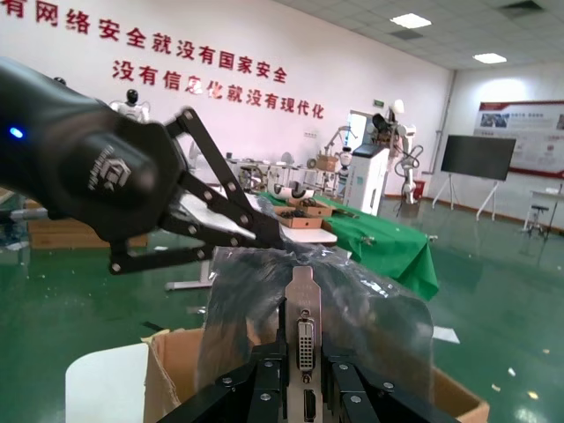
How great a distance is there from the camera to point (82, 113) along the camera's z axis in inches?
7.83

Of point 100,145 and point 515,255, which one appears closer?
point 100,145

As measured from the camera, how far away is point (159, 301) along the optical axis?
2279mm

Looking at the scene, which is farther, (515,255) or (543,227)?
(543,227)

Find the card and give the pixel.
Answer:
(304, 338)

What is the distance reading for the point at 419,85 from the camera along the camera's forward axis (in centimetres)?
749.4

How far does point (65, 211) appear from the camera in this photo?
7.91 inches

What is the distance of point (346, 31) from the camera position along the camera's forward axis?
6774 mm

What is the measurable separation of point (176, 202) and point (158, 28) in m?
6.368

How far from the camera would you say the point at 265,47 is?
6.265 m

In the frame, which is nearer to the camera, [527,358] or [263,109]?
[527,358]

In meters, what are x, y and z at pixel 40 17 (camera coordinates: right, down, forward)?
(-3.459, -2.800, 4.865)

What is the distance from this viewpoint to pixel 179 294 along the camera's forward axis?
240.2 cm

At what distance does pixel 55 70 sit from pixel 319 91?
4508 millimetres

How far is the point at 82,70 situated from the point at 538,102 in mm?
7517

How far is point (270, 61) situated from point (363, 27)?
6.216 feet

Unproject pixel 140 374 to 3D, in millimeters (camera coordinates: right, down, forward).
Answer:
(-245, 274, 584)

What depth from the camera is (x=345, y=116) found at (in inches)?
285.56
